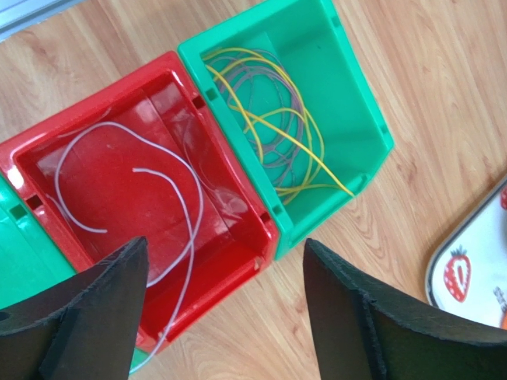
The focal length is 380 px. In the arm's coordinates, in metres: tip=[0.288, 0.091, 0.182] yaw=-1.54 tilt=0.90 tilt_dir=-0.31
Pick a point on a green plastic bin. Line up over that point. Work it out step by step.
Green plastic bin: at (327, 84)
Spot straight below the gripper: (144, 216)
Offset right in the image: about 0.139 m
Offset up in the image: about 0.109 m
Image right, in the arm's axes = (cos(yaw), sin(yaw)) = (cos(-1.54), sin(-1.54)) = (0.031, -1.000)
Image up, in the arm's axes = (-sin(yaw), cos(yaw)) = (1.000, 0.031)
Move = offset right * image right + offset up * image up = 0.139 * (0.031, -1.000) + 0.109 * (1.000, 0.031) = (0.113, -0.136) m
Goal = tip + move = (0.288, 0.091) + (0.113, -0.136) = (0.401, -0.045) m
Distance to move = sqrt(0.113^2 + (-0.136)^2) = 0.177 m
Already lined up (within 0.02 m)? 0.177 >= 0.02, so no
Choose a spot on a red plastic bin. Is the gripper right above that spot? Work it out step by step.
Red plastic bin: at (112, 198)
Spot straight below the gripper: (144, 216)
Offset right in the image: about -0.025 m
Offset up in the image: about 0.016 m
Image right, in the arm's axes = (cos(yaw), sin(yaw)) = (cos(-1.54), sin(-1.54)) = (0.031, -1.000)
Image up, in the arm's axes = (-sin(yaw), cos(yaw)) = (1.000, 0.031)
Move = offset right * image right + offset up * image up = -0.025 * (0.031, -1.000) + 0.016 * (1.000, 0.031) = (0.015, 0.025) m
Goal = tip + move = (0.288, 0.091) + (0.015, 0.025) = (0.303, 0.116) m
Distance to move = sqrt(0.015^2 + 0.025^2) = 0.029 m
Lined up (within 0.02 m)? 0.029 >= 0.02, so no
